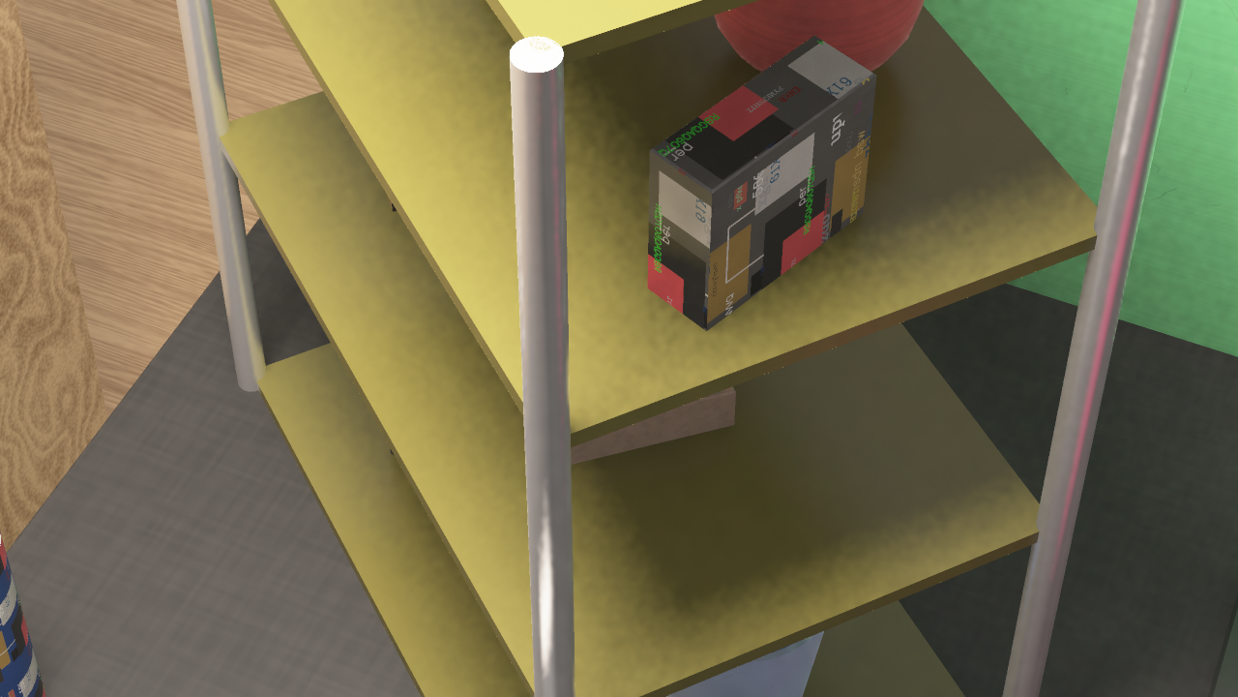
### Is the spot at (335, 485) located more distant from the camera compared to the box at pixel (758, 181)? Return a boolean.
true

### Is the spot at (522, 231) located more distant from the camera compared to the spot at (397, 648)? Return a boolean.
false

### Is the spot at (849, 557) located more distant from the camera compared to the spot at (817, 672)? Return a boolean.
false

